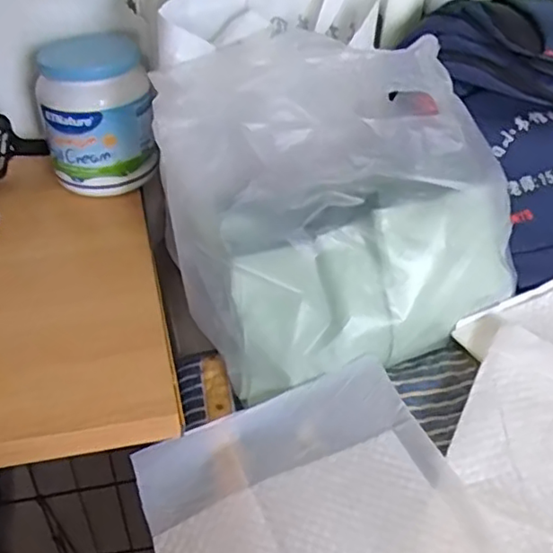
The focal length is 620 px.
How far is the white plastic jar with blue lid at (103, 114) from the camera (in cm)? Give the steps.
Edge pixels: (96, 33), (96, 197)
Actual span ≈ 21.0 cm
Span in the image = 197 - 33 = 164 px
Depth = focal length · actual span / span in the image = 620 · 21.0 / 164 = 79.4 cm
